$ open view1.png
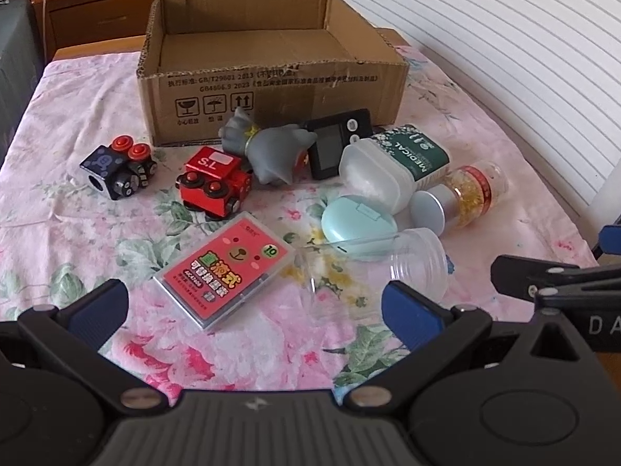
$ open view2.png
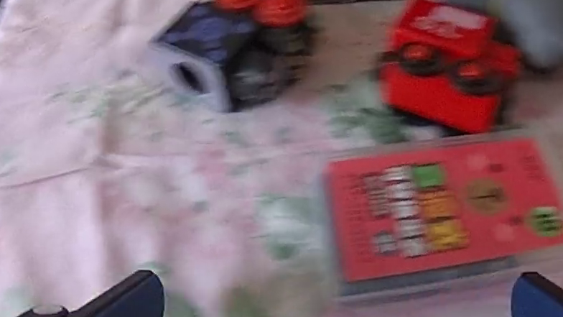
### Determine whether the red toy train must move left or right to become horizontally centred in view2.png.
left

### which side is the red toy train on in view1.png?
left

